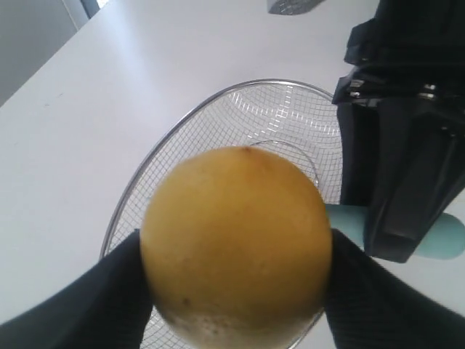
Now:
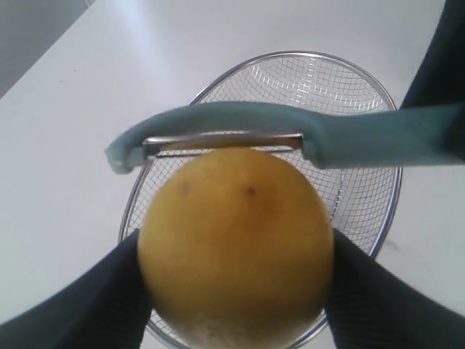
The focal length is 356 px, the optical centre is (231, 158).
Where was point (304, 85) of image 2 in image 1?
[282, 111]
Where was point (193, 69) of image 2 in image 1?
[178, 93]
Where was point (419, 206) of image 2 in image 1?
hidden
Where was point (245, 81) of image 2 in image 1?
[226, 107]
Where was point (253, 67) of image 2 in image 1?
[234, 93]
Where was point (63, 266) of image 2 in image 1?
[45, 288]
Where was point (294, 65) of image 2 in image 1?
[272, 92]
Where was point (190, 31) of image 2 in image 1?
[176, 57]
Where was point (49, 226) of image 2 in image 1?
[32, 247]
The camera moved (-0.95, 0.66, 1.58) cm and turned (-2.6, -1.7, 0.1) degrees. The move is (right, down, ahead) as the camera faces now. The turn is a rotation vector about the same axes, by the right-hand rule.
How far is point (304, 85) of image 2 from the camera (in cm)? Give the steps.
Match in image 1: (282, 111)
Lens distortion: small
Corrected for the turn = (282, 111) rotated by (2.6, 1.7, -0.1) degrees = (293, 94)
Parallax in x = 293 − 304 = -11 px
Pixels from centre = 293 − 231 = 62 px
Depth = (focal length × move right − pixels from centre × move ahead) / parallax = (356 × (-0.95) − 62 × 1.58) / (-11) = (-338.2 − 97.96) / (-11) = -436.16 / (-11) = 39.7 cm
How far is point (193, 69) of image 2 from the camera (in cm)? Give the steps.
Match in image 1: (178, 93)
Lens distortion: small
Corrected for the turn = (178, 93) rotated by (2.6, 1.7, -0.1) degrees = (188, 77)
Parallax in y = 77 − 69 = 8 px, too small to triangulate
Depth ≈ 49.5 cm
